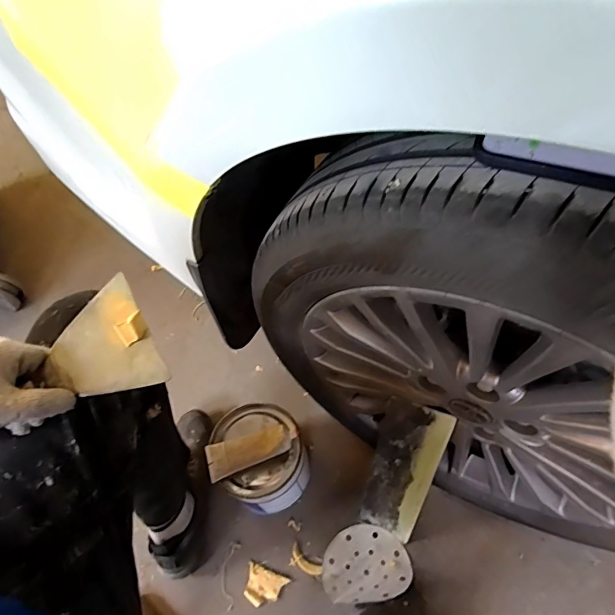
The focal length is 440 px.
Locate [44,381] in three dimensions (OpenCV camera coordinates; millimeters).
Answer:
(-247, 69, 410)

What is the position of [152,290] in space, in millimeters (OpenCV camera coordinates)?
(-397, -43, 1115)

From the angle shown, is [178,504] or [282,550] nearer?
[178,504]

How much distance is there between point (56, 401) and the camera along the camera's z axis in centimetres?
39.2

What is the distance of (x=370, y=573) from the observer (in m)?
0.726

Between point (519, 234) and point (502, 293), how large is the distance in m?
0.052

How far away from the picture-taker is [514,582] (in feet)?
2.309

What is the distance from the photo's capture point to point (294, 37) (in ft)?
0.777

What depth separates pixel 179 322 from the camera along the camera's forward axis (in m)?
1.044

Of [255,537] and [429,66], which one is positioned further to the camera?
[255,537]

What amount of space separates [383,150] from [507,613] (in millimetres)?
725

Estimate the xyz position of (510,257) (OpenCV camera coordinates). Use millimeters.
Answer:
(139, -34, 300)

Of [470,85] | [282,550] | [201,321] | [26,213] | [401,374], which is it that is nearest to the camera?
[470,85]

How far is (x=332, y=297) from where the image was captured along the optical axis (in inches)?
19.13

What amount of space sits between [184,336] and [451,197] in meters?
0.827

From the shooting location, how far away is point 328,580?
28.49 inches

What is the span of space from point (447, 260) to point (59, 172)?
3.076 ft

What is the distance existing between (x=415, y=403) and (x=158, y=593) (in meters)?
0.556

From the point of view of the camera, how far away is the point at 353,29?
21.5 cm

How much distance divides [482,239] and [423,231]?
0.143 feet

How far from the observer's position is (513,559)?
718 millimetres

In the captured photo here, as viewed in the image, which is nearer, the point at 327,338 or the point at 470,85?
the point at 470,85

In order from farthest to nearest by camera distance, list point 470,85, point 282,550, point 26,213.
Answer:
point 26,213
point 282,550
point 470,85
